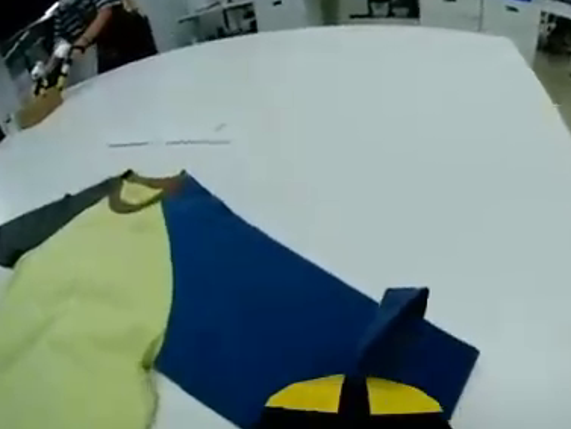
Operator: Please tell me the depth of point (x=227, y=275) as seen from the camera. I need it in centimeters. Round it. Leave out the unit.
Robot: 25
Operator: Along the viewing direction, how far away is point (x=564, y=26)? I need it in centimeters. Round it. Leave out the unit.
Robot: 212
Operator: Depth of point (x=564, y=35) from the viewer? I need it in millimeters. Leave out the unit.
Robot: 2181
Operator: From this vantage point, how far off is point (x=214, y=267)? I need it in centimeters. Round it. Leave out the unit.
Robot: 26
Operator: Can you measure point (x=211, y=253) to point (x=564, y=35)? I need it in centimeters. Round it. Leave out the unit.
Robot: 422
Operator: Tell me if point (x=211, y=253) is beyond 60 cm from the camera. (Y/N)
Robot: N.
